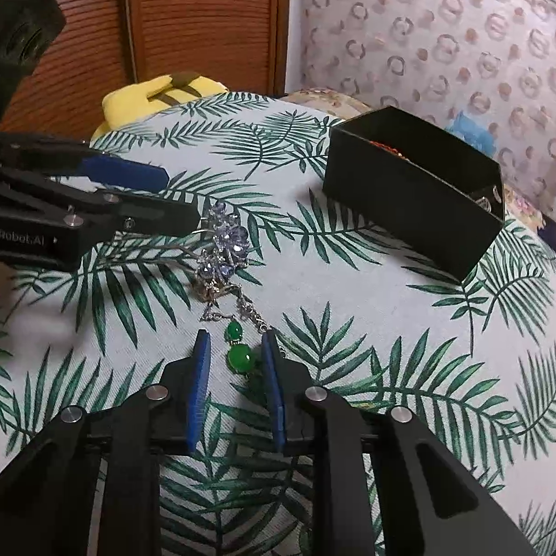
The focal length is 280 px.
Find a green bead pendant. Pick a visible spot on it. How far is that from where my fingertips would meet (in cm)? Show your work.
Where the fingertips would meet: at (238, 348), depth ≈ 12.9 cm
Green bead pendant: at (241, 361), depth ≈ 12.3 cm
Forward = object depth − fingertip depth = 12.3 − 12.9 = -0.6 cm
Right of the fingertips ≈ 0.1 cm
Down from the fingertips ≈ 0.5 cm
Distance = √(forward² + right² + down²) = √((-0.6)² + 0.1² + 0.5²) = 0.8 cm
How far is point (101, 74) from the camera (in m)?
0.624
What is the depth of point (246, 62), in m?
0.960
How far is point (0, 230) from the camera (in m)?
0.068
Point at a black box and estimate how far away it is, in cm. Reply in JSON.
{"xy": [426, 196], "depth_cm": 13.8}
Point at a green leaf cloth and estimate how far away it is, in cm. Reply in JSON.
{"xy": [45, 348], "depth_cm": 12.6}
